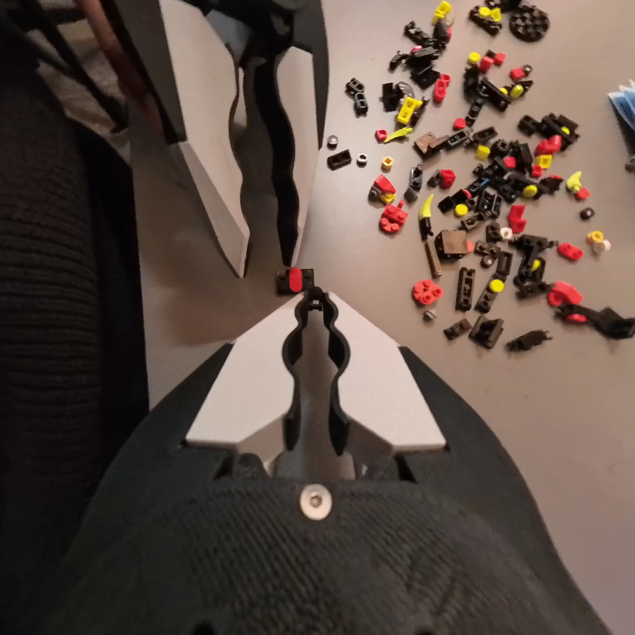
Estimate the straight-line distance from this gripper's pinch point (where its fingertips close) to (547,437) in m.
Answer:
0.167

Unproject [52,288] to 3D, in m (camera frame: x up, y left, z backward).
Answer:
(0.013, 0.120, -0.121)

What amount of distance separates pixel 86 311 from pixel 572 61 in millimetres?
392

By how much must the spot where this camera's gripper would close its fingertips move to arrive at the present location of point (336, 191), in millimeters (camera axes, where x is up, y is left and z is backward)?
(75, -14, -37)

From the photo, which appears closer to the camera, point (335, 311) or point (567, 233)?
point (335, 311)

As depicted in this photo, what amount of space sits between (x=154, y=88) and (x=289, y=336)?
0.318 feet

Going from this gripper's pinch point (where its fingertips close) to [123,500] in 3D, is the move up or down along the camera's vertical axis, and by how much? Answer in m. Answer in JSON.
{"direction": "down", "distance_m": 0.051}

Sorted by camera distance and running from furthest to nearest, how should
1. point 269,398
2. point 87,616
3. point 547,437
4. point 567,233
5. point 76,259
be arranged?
point 567,233 → point 547,437 → point 76,259 → point 269,398 → point 87,616

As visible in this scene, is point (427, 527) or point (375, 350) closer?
point (427, 527)

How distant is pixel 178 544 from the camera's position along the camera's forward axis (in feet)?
0.146

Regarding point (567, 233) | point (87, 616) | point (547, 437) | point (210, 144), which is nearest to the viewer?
point (87, 616)

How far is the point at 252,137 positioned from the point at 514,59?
232 mm

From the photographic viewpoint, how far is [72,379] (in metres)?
0.125

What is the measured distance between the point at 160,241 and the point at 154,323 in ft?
0.182

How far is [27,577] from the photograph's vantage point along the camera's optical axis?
119 mm

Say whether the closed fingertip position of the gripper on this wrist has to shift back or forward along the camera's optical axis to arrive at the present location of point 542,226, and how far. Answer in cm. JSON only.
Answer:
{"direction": "forward", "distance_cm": 3.7}

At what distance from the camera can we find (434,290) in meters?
0.170

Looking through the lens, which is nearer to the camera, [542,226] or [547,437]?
[547,437]

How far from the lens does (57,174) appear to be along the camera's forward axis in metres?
0.134

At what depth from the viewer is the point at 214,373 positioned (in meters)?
0.083

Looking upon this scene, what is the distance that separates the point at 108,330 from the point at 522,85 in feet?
1.096

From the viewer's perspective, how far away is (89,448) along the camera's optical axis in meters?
0.133

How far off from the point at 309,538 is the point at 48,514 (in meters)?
0.152

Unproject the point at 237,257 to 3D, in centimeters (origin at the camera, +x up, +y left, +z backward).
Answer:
(3.1, 4.1, -13.5)

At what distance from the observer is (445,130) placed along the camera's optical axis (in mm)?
202

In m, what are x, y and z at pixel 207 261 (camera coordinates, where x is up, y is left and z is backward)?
(0.037, 0.073, -0.177)

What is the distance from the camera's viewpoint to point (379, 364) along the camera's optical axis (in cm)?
8.6
